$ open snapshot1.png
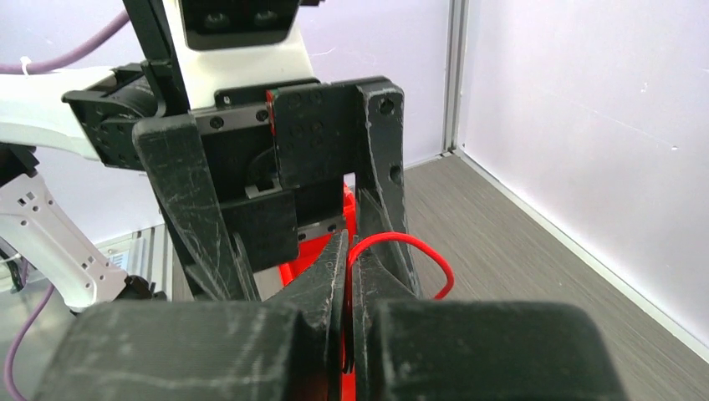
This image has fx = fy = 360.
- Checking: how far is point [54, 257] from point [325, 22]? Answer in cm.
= 59
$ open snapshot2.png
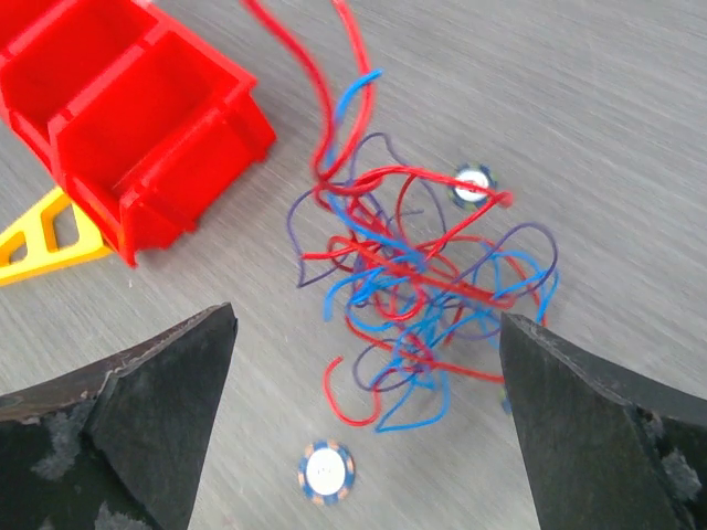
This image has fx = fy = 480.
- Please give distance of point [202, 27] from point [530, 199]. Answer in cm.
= 41
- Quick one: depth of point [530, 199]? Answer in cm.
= 37
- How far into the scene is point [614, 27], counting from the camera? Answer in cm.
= 40
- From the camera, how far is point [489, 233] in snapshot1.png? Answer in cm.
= 71
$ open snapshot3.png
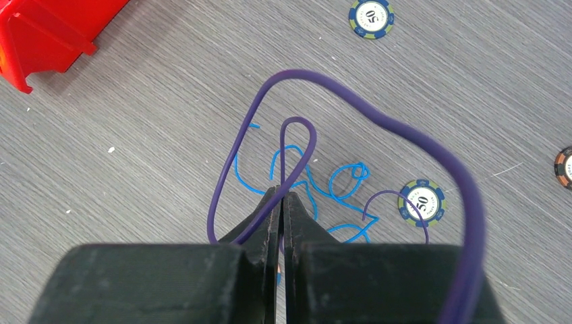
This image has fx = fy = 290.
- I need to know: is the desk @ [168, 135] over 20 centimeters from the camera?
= Yes
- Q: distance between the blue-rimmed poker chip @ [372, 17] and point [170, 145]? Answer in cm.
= 21
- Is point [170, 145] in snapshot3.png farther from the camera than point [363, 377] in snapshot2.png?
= No
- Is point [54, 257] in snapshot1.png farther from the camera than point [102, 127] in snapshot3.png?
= Yes
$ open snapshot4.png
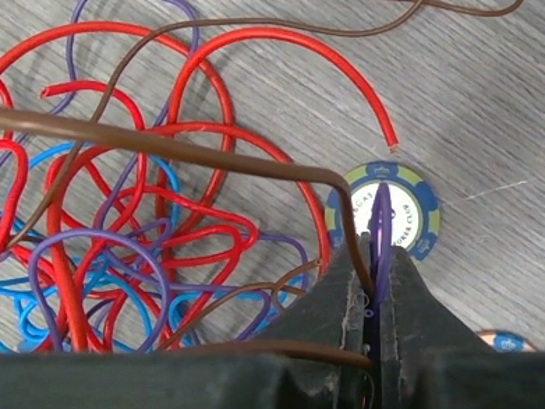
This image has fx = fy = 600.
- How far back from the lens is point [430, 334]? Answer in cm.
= 9
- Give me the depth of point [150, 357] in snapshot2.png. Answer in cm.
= 10
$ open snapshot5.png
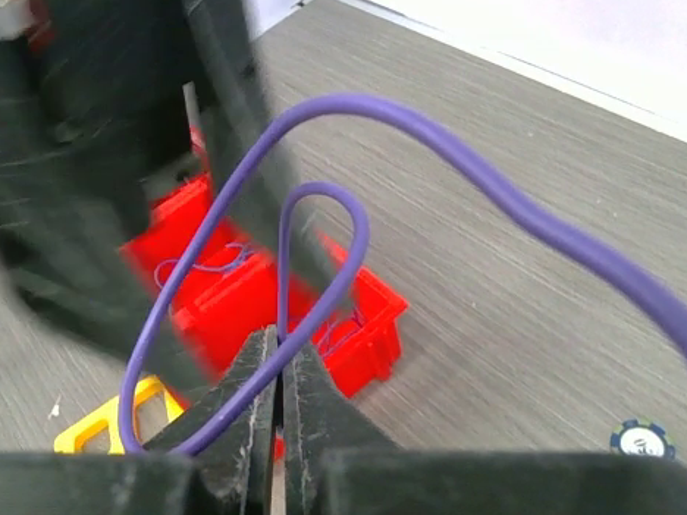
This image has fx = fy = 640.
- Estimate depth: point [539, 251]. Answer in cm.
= 58
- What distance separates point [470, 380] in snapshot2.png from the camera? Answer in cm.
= 33
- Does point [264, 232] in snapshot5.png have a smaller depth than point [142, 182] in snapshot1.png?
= Yes
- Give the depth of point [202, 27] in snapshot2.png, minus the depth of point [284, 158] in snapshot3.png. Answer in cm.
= 29
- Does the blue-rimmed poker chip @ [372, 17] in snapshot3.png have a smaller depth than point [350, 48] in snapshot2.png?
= Yes
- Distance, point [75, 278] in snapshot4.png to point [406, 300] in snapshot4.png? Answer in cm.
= 14
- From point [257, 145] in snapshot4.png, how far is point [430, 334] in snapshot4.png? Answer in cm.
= 14
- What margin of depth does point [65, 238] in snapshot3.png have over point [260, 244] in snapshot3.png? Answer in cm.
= 16
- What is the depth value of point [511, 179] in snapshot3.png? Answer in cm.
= 25
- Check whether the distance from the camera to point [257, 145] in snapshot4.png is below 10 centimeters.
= No
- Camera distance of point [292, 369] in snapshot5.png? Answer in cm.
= 12
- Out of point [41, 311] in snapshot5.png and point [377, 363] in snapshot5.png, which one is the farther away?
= point [377, 363] in snapshot5.png
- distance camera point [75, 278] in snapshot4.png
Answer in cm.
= 21
